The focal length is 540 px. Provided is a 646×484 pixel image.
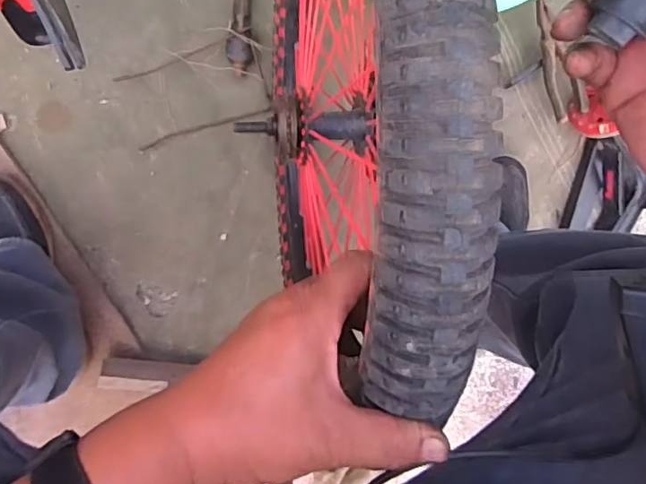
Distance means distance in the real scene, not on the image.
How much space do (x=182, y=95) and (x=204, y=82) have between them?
0.033 m

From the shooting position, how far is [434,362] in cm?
25.5

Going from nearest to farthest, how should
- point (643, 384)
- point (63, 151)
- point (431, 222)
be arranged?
point (431, 222)
point (643, 384)
point (63, 151)

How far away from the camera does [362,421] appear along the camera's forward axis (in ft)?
0.911

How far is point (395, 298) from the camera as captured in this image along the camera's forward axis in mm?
244

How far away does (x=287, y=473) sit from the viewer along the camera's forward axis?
0.268 m

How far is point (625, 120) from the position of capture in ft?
0.930

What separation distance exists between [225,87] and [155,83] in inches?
3.46

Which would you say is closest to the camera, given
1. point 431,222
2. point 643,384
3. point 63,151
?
point 431,222

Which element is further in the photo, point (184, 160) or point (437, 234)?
point (184, 160)

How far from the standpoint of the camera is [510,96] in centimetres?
73.2

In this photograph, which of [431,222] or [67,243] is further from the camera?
[67,243]

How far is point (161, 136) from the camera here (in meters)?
0.668

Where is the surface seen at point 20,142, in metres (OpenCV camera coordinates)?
(-0.373, -0.124, 0.640)

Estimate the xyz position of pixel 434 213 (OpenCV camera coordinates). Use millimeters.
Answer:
(45, -13, 221)

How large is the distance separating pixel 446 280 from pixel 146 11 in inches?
22.13

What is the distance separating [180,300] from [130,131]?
23.1 cm

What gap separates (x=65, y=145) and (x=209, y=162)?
17.9cm

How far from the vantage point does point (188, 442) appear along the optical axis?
0.257m

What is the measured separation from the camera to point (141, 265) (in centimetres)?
70.8

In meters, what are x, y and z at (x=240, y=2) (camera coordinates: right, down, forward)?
(-0.104, -0.302, 0.632)

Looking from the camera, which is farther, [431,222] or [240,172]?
[240,172]

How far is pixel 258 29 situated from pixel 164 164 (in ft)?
0.692
